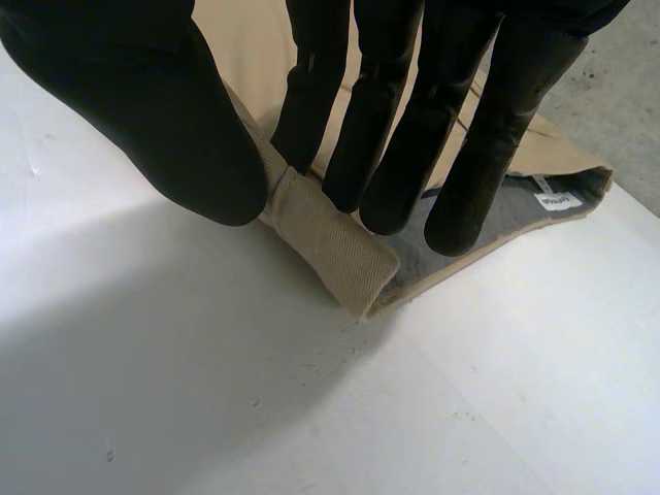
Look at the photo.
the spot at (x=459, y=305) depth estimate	10.0 inches.
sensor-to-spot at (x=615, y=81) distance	20.3 inches.
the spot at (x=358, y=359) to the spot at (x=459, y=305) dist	3.3 inches.
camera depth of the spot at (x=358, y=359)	8.1 inches.
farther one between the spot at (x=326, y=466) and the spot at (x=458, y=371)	The spot at (x=458, y=371).
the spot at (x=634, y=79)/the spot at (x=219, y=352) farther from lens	The spot at (x=634, y=79).
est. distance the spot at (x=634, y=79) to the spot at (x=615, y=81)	0.8 inches.
